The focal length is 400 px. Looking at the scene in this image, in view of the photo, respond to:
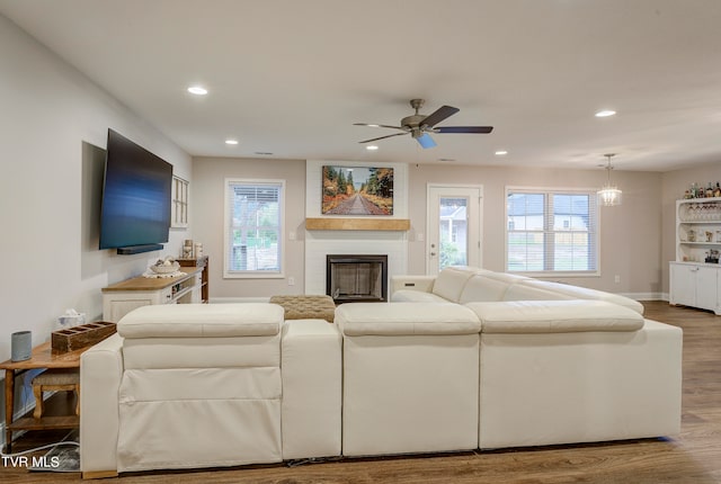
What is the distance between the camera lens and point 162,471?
1868 mm

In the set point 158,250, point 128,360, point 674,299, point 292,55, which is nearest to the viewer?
point 128,360

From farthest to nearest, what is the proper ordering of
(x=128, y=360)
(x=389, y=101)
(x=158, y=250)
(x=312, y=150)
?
(x=312, y=150) → (x=158, y=250) → (x=389, y=101) → (x=128, y=360)

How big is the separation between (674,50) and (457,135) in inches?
92.7

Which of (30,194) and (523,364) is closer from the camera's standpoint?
(523,364)

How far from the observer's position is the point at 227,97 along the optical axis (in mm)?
3502

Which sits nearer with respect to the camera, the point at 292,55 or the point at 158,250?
the point at 292,55

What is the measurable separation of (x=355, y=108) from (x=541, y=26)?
1.86m

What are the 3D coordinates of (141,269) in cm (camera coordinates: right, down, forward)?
(-227, 29, 419)

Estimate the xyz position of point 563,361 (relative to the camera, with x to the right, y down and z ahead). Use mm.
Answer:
(1040, 613, 2064)

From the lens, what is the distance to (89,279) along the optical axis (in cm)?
311

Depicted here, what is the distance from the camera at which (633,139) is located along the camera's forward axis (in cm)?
482

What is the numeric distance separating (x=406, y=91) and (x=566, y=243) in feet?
17.0

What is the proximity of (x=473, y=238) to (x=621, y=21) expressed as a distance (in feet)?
15.9

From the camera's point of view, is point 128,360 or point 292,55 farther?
point 292,55

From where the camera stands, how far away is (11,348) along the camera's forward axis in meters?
2.12

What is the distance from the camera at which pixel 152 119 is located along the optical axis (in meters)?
4.22

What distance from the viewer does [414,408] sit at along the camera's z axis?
6.44 ft

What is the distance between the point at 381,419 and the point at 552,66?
8.47 ft

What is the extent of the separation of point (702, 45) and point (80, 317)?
4292mm

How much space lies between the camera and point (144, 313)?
6.08 ft

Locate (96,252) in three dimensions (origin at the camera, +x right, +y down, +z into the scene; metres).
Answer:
(-2.10, 0.09, 3.22)

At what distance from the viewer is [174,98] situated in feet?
11.6
